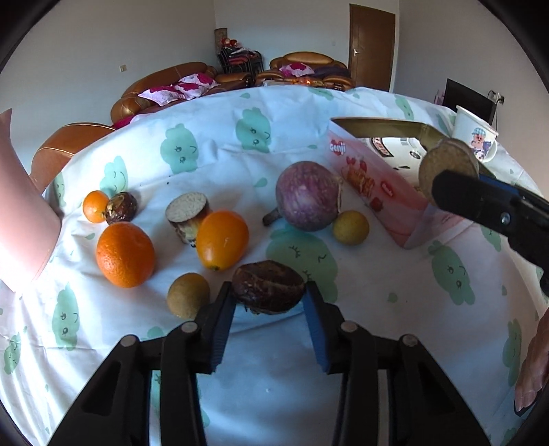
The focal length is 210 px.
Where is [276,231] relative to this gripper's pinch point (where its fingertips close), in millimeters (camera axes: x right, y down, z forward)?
(7, -37, 27)

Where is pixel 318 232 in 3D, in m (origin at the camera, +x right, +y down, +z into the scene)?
(0.038, -0.002, 0.155)

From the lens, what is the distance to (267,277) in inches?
3.79

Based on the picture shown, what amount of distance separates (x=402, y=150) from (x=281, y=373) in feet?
0.997

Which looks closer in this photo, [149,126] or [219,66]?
[149,126]

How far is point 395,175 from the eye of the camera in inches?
5.01

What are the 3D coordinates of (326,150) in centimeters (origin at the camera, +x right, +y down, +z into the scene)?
(6.5, -9.3, 21.3)

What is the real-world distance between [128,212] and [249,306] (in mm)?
156

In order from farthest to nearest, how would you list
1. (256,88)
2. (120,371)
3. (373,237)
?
1. (256,88)
2. (373,237)
3. (120,371)

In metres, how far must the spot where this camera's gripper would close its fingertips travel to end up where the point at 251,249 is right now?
0.032

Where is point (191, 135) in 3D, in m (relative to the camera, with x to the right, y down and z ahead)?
(-0.089, -0.116, 0.214)

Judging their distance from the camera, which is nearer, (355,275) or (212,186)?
(355,275)

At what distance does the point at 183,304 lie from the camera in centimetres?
10.3

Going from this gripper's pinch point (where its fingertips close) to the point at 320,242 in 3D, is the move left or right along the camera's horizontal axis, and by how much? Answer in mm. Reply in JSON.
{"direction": "right", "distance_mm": 38}

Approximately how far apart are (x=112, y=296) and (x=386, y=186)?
0.224m

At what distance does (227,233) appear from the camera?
0.124 meters

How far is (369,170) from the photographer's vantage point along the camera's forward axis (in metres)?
0.155

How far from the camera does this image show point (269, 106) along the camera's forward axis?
0.230 m

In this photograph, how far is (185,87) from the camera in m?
1.900

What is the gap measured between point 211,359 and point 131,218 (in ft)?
0.565

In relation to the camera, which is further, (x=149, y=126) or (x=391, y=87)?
(x=391, y=87)

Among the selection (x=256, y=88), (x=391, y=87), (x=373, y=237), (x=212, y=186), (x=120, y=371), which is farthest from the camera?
(x=391, y=87)

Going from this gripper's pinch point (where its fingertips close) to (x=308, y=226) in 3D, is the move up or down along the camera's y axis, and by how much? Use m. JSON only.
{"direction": "up", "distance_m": 0.040}

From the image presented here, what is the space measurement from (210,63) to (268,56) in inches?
44.02

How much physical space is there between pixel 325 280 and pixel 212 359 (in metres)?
0.088

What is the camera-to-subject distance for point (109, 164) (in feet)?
0.654

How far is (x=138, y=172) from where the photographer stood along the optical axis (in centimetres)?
21.1
